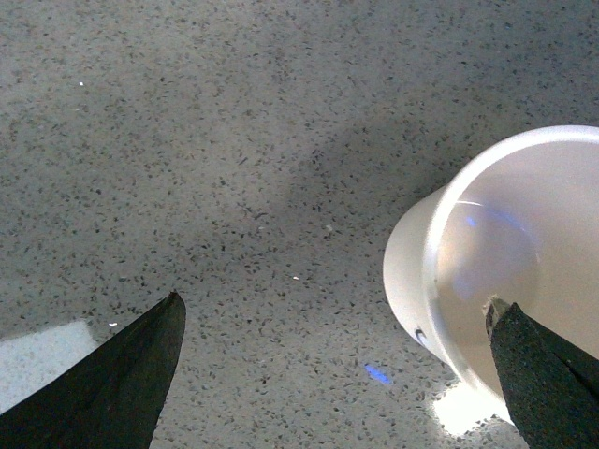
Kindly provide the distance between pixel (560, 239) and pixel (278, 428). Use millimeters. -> 160
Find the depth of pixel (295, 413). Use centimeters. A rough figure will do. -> 18
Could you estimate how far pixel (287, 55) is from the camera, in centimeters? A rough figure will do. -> 21
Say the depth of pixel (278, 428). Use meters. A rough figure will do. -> 0.18
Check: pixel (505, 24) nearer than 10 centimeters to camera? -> no
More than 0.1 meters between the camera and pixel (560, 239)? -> yes
